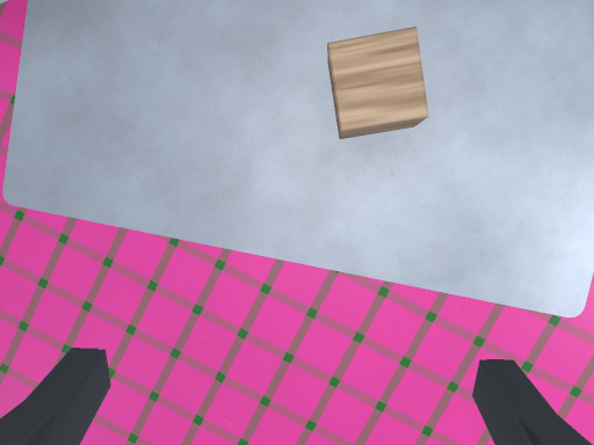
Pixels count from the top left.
The z-distance from the camera to the block at column 377, row 82 is 23 centimeters.
The camera is separated from the point at column 527, row 365 by 27 centimeters.
When the point at column 372, row 86 and the point at column 217, row 247 are compared by camera distance, the farther is the point at column 217, row 247.
